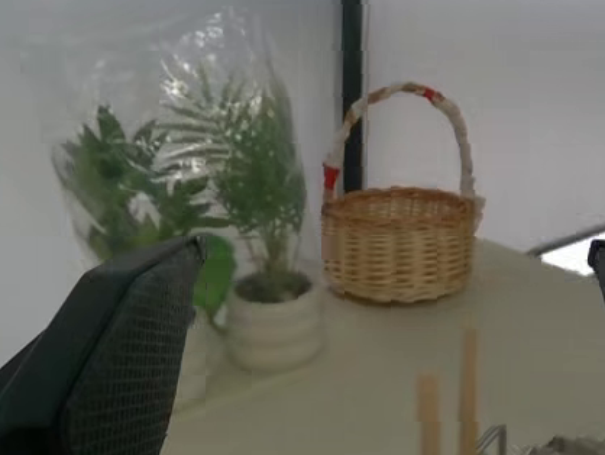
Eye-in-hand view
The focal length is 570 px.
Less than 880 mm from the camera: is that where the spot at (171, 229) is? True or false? True.
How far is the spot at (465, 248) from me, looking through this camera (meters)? Roughly 0.69 m from the viewpoint.
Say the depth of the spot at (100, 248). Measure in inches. 20 in or so.
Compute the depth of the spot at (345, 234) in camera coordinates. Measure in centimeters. Maybe 67 cm.
